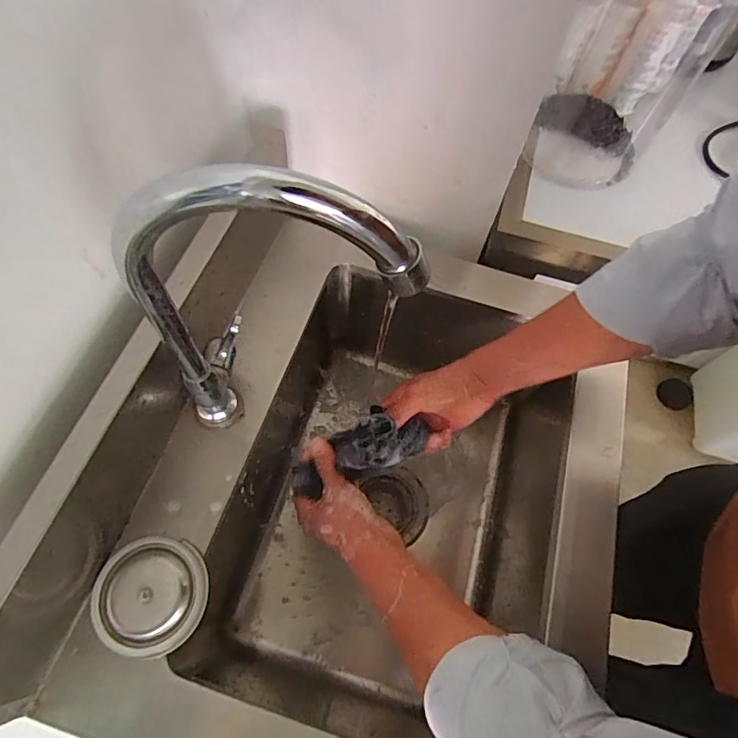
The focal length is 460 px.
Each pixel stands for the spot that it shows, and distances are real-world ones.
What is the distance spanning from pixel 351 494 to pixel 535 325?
8.87 inches

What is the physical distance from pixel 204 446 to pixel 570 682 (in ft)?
1.044

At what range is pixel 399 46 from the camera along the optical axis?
0.404m

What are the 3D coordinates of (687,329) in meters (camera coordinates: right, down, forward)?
(0.231, -0.029, 0.333)

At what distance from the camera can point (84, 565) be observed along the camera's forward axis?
0.356m

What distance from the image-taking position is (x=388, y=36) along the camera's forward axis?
0.398 m

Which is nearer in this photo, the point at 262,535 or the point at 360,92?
the point at 360,92

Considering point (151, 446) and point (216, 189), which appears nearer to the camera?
point (216, 189)

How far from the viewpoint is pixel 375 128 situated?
45.9 centimetres

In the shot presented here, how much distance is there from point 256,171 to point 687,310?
1.017 ft

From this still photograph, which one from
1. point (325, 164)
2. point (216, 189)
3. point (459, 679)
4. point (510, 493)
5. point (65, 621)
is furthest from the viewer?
point (510, 493)

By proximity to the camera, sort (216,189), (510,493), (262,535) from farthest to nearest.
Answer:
(510,493) → (262,535) → (216,189)

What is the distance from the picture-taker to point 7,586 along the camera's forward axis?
0.882 feet

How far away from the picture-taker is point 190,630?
344mm

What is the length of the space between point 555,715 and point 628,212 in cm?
83.8

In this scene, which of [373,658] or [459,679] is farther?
[373,658]

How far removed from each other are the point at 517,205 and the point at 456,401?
287 millimetres

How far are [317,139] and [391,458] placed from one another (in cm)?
33.8

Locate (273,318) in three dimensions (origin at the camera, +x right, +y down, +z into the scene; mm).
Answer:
(-100, -53, 481)

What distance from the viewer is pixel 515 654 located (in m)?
0.274

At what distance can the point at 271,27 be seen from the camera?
1.345 feet

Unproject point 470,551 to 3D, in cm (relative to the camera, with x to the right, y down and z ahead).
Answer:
(12.8, 22.9, 57.9)

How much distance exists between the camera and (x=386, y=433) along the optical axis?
42.4 cm
